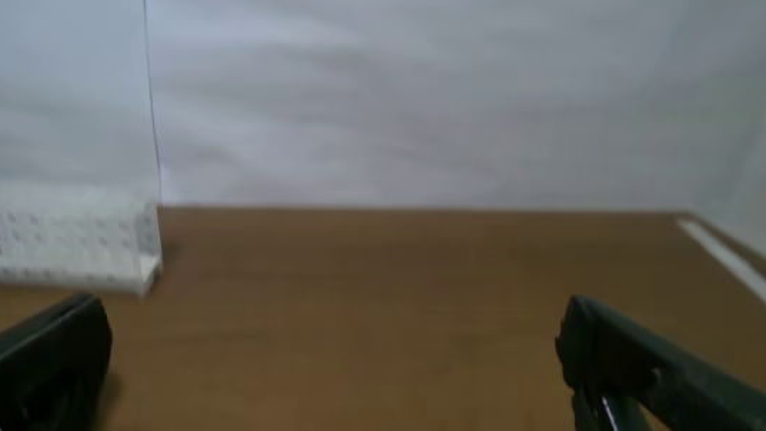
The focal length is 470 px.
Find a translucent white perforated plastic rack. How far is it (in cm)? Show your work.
Pixel: (64, 236)
Edges: (54, 284), (61, 185)
Size in the image = √((61 - 54)² + (284 - 185)²) = 99 px
True size ≈ 10.2 cm
Depth = focal length · true size / size in the image = 470 · 10.2 / 99 = 48.4 cm
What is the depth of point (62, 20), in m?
0.566
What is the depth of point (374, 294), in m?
0.490
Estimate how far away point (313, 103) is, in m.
0.619
